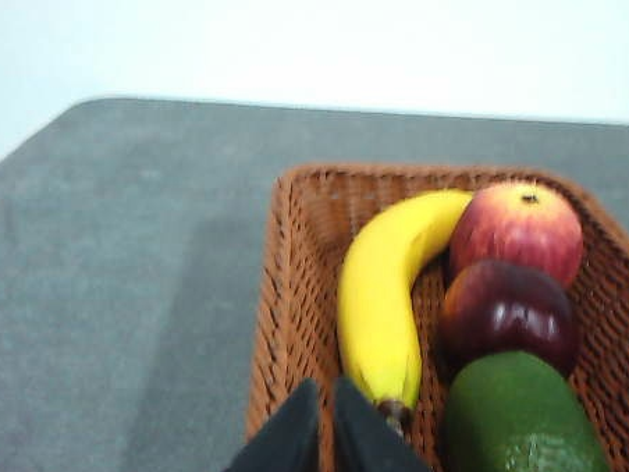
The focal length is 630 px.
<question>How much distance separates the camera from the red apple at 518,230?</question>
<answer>Around 32.6 centimeters.</answer>
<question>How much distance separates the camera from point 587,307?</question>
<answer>Around 34.0 centimeters.</answer>
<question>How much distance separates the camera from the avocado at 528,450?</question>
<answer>Around 21.4 centimeters.</answer>
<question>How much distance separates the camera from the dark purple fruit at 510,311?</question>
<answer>Around 27.9 centimeters.</answer>
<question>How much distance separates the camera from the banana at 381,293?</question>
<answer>Around 30.7 centimeters.</answer>
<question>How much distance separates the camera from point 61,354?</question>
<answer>Around 33.8 centimeters.</answer>
